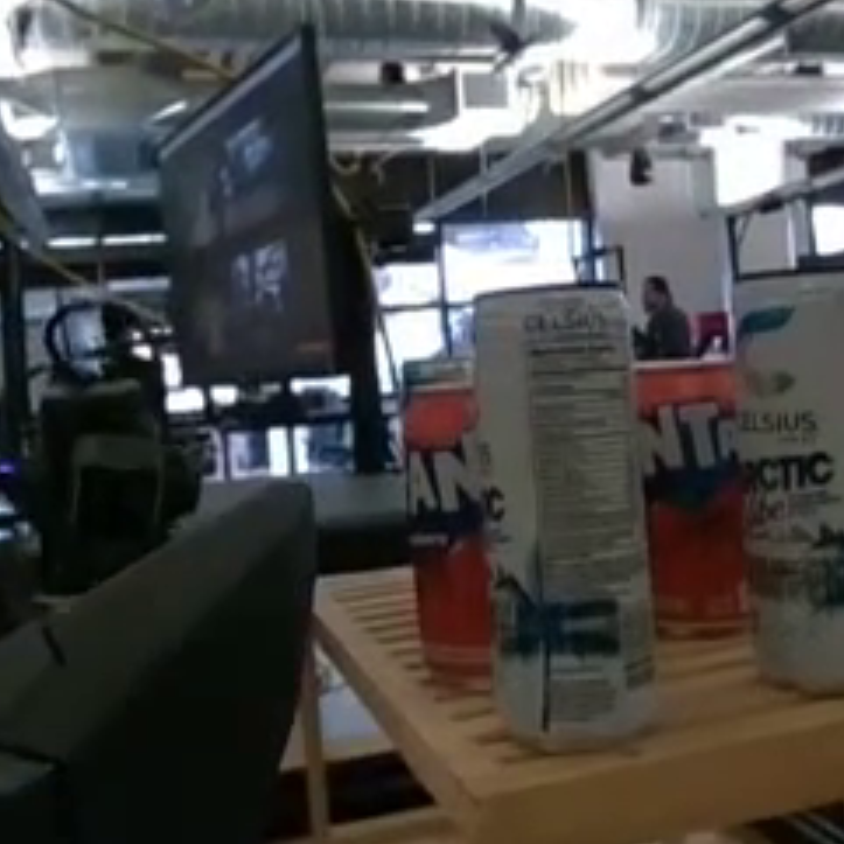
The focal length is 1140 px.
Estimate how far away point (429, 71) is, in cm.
505.4
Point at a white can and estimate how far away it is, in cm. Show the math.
Pixel: (555, 369)
Edges: (544, 287), (579, 748)
Apparent span = √((579 - 544)² + (748 - 287)²) = 462 px
Physical span ≈ 15.3 cm
Distance from the camera = focal length × physical span / apparent span = 1140 × 15.3 / 462 = 37.8 cm
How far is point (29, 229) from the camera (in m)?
4.938
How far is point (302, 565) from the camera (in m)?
0.099
